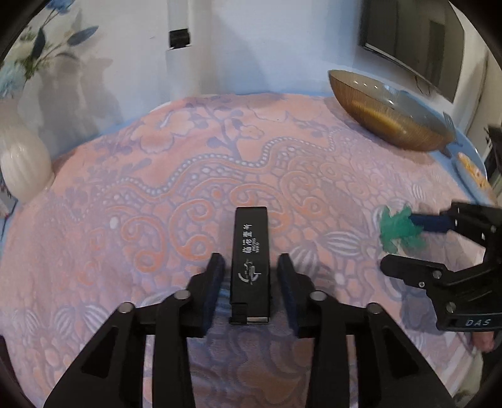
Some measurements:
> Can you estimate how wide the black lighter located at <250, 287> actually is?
about 2.2 centimeters
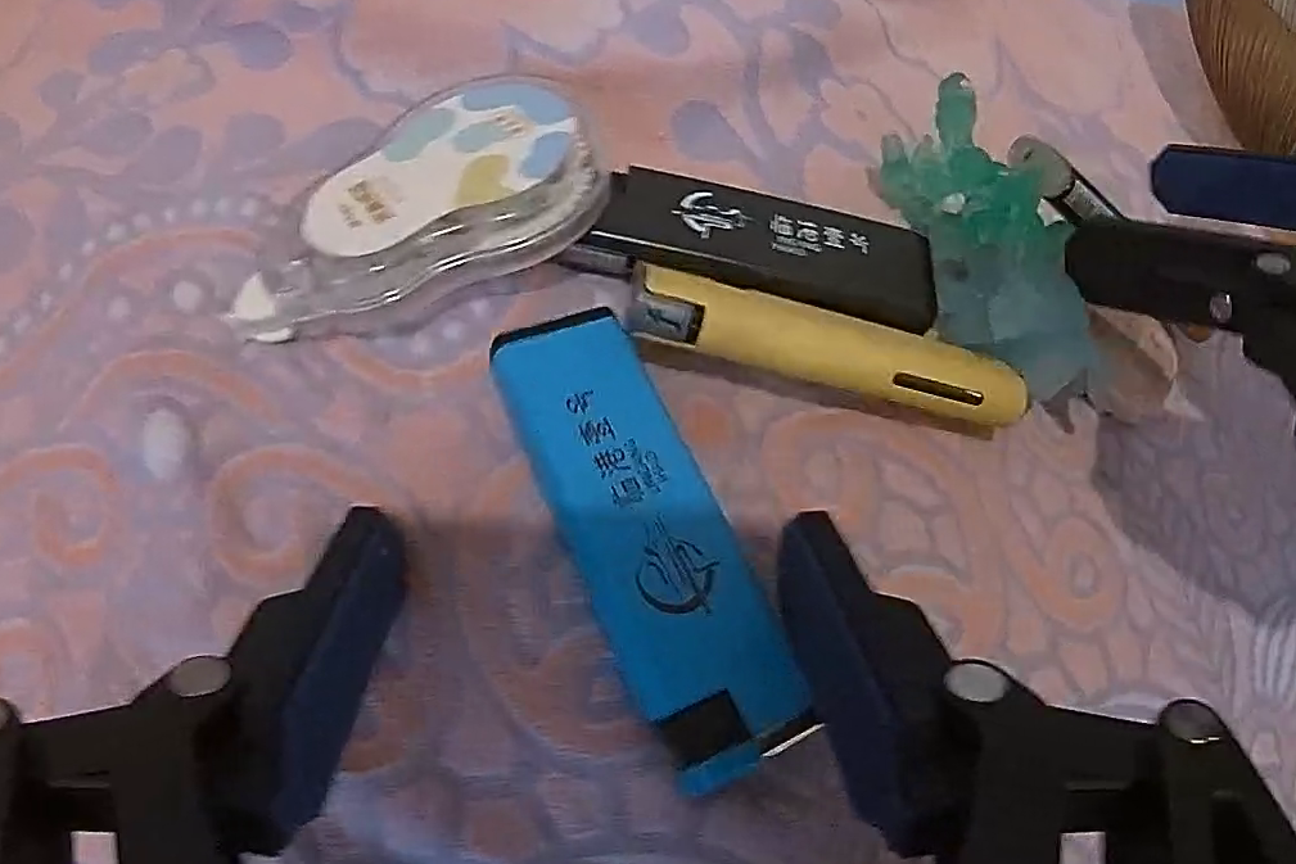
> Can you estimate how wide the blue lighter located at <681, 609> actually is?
about 2.4 centimeters
